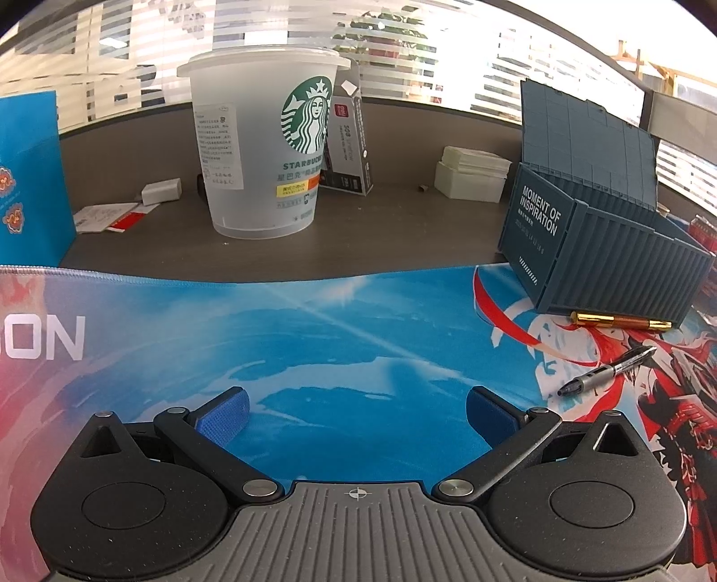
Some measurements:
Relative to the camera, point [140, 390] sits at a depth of 14.7 centimetres.
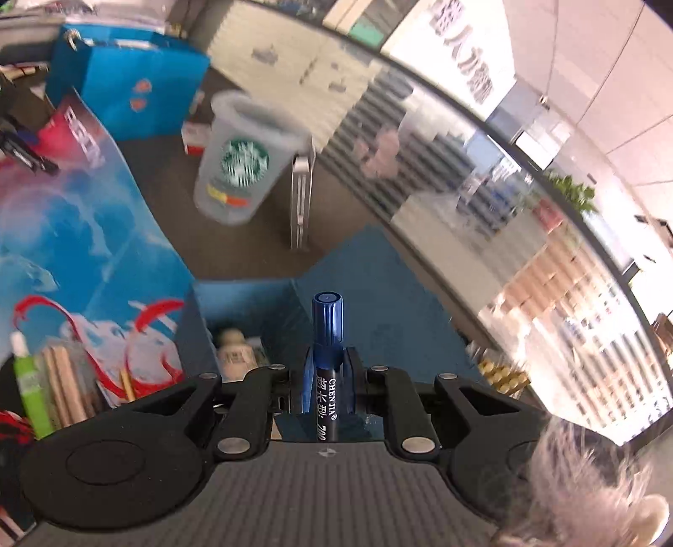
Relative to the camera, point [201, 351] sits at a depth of 23.4 centimetres.
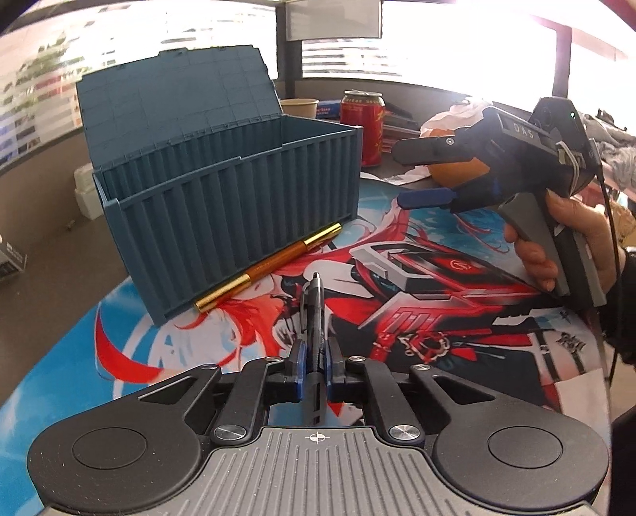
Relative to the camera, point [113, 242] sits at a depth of 27.3 centimetres.
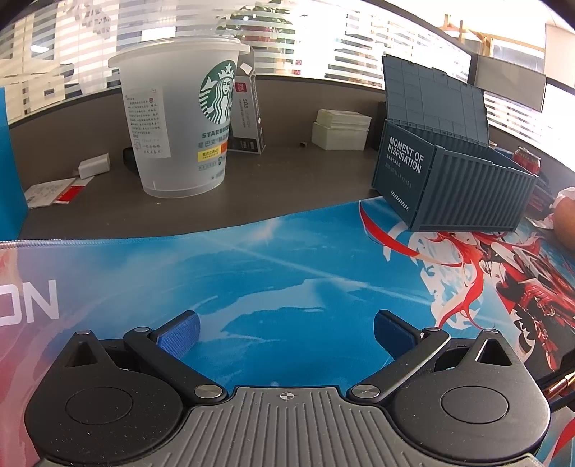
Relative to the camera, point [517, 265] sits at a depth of 23.0 centimetres.
